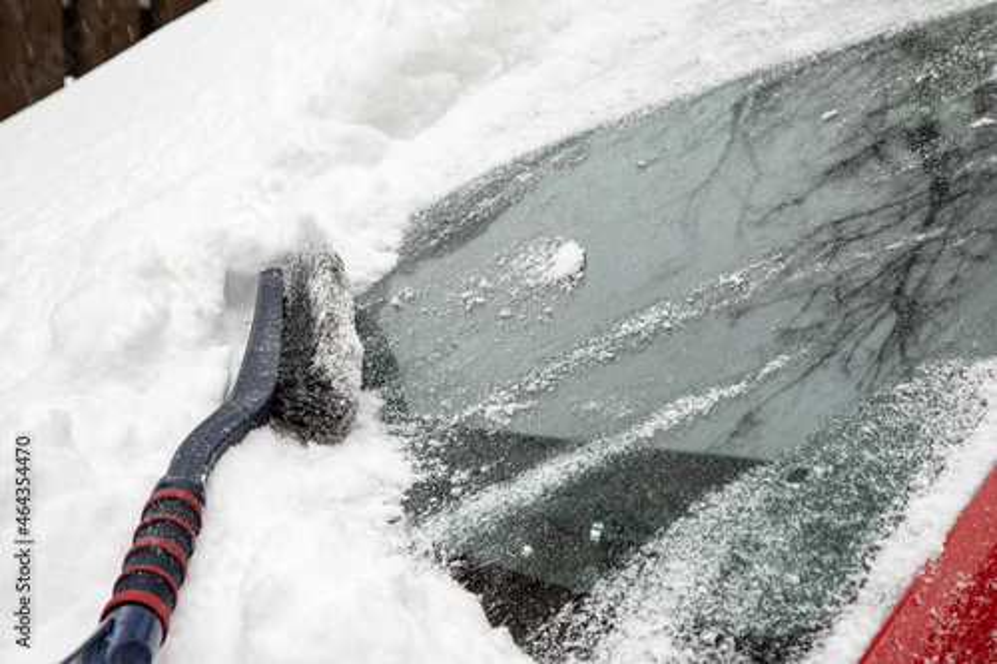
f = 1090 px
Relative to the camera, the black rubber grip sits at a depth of 799 millimeters.
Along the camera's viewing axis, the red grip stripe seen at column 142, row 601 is 757 millimeters out.
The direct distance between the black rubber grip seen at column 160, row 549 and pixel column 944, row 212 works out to 754 millimeters.
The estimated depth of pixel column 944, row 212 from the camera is 1023 millimeters.
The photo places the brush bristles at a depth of 982 millimeters.
